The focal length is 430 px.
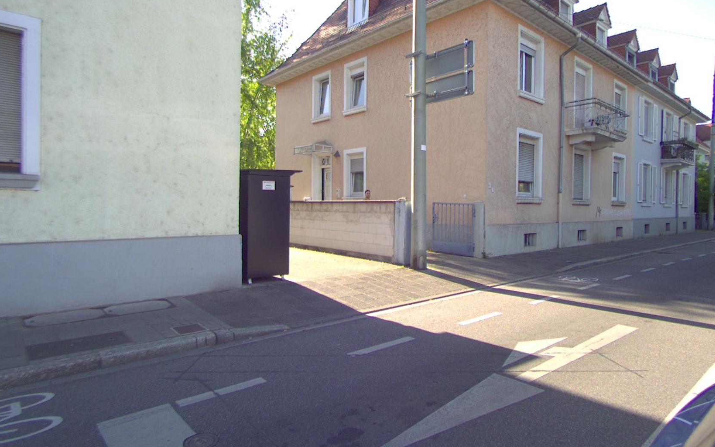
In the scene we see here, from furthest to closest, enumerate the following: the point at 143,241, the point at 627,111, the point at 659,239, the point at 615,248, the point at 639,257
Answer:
the point at 659,239
the point at 627,111
the point at 615,248
the point at 639,257
the point at 143,241

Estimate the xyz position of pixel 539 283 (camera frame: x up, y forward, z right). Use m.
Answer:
(-1.17, 8.77, 3.68)

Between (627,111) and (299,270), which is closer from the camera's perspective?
(299,270)

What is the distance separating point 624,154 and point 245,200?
1899 cm

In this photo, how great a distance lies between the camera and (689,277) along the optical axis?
9754 millimetres

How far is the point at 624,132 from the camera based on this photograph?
19.4 meters

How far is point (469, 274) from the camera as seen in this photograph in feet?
30.8

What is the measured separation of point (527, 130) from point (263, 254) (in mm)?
9917

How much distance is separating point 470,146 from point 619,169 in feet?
37.8

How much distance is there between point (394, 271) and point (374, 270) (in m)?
0.42

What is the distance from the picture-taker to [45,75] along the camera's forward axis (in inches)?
208

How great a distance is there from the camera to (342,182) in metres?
17.0

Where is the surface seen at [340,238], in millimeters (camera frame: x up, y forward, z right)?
(-392, 11758, -470)

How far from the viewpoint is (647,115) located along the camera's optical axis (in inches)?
842

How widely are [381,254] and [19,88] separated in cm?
760

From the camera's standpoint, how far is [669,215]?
24.7 metres

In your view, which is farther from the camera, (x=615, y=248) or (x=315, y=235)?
(x=615, y=248)

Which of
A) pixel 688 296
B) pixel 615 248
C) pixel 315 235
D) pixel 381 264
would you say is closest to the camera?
pixel 688 296

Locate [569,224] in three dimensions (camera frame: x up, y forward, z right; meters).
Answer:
(-0.03, 15.80, 7.73)

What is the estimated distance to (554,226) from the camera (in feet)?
49.1

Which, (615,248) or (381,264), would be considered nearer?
(381,264)

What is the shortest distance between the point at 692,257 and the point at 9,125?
1712cm

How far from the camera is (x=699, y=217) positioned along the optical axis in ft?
96.3
